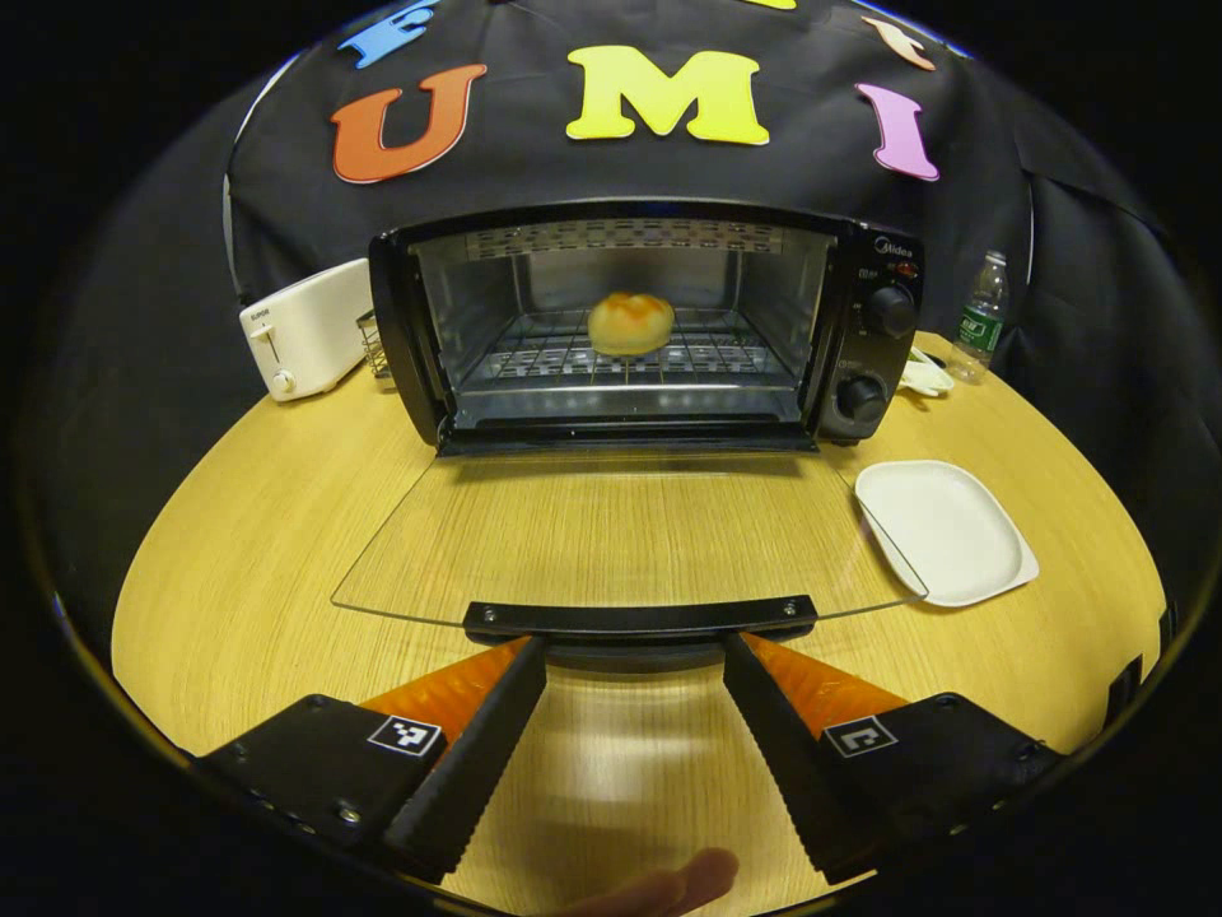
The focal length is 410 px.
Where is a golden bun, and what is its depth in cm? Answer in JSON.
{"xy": [632, 322], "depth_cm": 27.2}
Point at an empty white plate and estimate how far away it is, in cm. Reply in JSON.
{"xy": [943, 530], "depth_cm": 20.9}
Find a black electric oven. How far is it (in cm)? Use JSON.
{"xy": [852, 331], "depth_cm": 19.7}
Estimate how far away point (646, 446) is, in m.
0.268
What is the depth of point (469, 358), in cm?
27.9
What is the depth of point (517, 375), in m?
0.287
